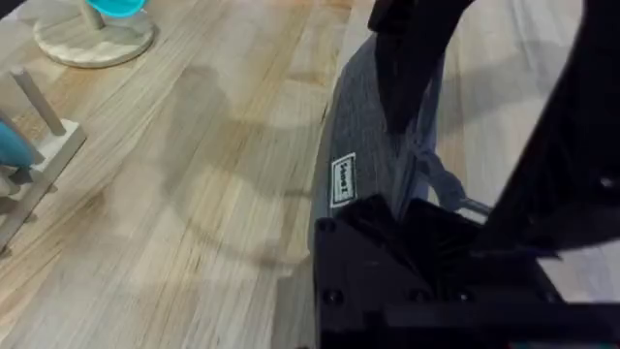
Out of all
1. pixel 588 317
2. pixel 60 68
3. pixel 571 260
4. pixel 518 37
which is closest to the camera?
pixel 588 317

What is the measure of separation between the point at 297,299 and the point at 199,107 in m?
0.184

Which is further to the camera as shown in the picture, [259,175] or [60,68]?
[60,68]

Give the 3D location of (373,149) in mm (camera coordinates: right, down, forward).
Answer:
(38, -16, 204)

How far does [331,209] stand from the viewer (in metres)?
0.210

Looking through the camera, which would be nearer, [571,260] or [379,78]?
[379,78]

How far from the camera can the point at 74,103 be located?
0.289 metres

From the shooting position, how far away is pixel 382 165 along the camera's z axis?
0.642 feet

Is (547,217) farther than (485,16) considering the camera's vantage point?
No

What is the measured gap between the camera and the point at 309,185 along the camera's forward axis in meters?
0.281

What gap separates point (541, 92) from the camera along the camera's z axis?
0.400m

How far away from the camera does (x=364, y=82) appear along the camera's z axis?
231mm

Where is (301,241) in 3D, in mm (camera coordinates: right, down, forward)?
(-4, 46, 253)

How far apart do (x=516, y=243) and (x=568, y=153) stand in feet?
0.117

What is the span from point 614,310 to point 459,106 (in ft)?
0.962

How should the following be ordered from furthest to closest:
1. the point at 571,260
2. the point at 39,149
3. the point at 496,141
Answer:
the point at 496,141
the point at 571,260
the point at 39,149

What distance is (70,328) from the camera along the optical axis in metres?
0.201

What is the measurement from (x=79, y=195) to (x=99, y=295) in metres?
0.075

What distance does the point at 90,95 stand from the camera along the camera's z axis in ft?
0.973

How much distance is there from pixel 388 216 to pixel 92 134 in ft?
0.779

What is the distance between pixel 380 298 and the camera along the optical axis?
0.124m

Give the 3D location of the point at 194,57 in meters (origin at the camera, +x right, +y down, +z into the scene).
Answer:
(-0.110, -0.117, 0.342)

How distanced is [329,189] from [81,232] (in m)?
0.166
